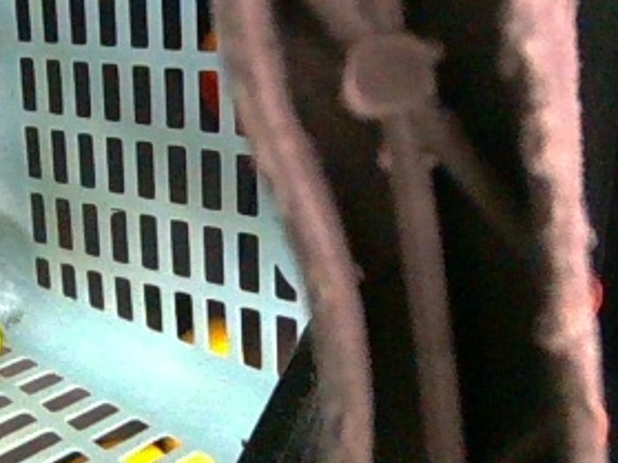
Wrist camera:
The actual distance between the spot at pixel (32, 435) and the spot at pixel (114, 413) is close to 28 mm.
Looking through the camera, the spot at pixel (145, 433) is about 301 mm away.
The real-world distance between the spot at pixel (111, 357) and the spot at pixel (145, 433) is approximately 39 mm.
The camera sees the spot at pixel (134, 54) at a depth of 287 mm.
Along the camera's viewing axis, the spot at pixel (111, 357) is 330 mm out.
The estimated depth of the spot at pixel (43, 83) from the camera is 319 mm.
